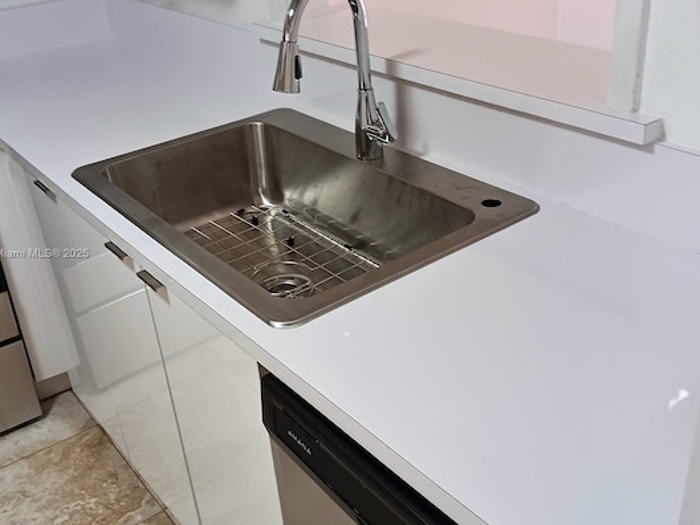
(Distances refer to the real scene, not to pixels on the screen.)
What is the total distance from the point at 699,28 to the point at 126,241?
2.99 feet

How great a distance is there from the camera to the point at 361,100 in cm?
147

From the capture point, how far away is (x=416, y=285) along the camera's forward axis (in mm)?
1150

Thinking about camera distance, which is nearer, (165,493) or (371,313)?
(371,313)

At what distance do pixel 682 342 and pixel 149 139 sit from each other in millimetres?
1168

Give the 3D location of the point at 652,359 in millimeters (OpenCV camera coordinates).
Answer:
(359, 115, 975)

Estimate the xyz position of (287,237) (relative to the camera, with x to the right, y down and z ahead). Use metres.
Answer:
(-0.13, -0.05, 1.67)

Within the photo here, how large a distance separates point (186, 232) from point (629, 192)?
0.91 meters

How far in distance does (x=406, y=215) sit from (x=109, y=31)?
1.55 meters

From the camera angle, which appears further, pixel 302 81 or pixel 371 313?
pixel 302 81

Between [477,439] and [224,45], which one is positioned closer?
[477,439]

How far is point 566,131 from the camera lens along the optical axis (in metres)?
1.28

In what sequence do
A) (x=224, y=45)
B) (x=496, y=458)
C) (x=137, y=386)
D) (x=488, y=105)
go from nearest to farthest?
(x=496, y=458), (x=488, y=105), (x=137, y=386), (x=224, y=45)

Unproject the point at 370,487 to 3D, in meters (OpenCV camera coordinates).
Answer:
(0.02, 0.25, 0.93)

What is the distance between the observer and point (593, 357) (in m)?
0.98

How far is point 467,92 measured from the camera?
1406 millimetres

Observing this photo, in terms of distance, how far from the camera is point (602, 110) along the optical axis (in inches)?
47.5

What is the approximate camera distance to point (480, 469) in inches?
32.5

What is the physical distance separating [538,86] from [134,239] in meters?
0.71

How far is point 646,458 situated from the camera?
32.8 inches

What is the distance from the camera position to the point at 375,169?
1517mm

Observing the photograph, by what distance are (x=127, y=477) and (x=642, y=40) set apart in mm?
1611

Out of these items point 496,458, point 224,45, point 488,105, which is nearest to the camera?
point 496,458
